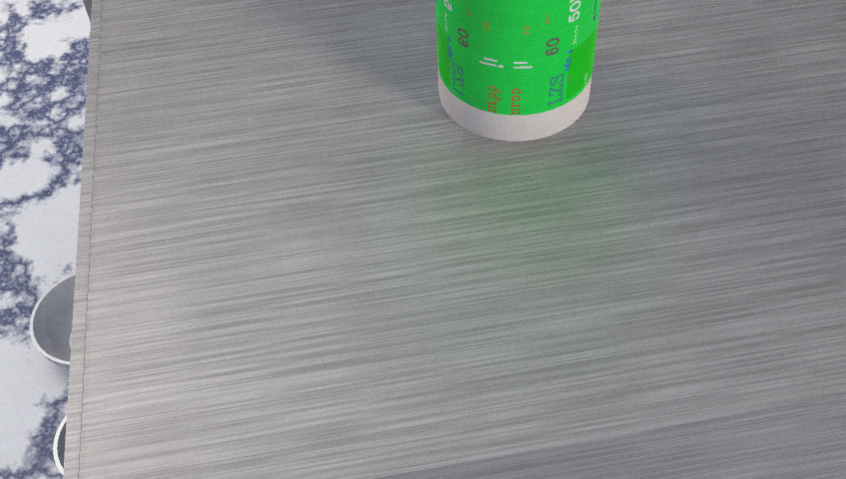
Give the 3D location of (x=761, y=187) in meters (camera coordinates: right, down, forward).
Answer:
(0.137, -0.021, 0.417)

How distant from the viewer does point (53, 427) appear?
928 millimetres

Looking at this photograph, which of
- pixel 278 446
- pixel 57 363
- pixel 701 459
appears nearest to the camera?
pixel 278 446

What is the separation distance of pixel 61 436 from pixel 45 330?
195 mm

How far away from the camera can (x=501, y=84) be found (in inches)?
16.36

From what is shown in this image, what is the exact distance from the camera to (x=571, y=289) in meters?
0.387

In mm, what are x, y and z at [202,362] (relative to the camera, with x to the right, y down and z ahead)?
(-80, 44, 371)

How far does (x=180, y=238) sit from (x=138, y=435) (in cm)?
8.9

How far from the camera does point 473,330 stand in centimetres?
37.6

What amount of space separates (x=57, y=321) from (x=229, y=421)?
69.2 centimetres

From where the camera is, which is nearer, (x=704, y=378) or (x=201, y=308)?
(x=704, y=378)

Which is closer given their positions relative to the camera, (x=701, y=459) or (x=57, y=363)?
(x=701, y=459)

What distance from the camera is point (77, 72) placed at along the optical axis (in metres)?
1.246

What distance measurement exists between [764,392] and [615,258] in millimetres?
75

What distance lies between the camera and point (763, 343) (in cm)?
36.8

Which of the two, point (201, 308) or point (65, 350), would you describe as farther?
point (65, 350)

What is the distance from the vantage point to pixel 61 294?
991 mm

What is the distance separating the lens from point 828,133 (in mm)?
435

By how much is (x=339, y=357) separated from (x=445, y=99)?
13.4 cm

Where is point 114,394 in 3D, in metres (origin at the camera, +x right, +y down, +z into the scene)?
(-0.109, 0.055, 0.364)

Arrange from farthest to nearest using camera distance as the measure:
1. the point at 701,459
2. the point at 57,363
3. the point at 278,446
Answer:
the point at 57,363 > the point at 701,459 > the point at 278,446

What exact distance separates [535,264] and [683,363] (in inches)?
2.65

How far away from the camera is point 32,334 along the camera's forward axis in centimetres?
94.7
